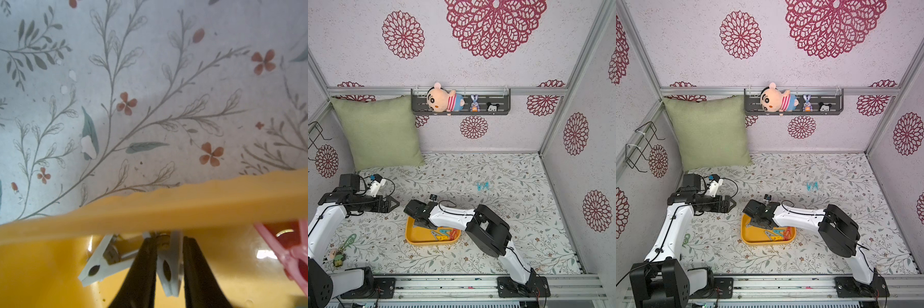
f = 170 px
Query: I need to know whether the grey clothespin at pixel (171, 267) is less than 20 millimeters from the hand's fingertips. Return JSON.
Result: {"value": true}
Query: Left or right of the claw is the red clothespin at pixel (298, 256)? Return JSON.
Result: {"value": "right"}
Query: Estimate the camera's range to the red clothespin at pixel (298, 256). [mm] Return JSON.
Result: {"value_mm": 84}
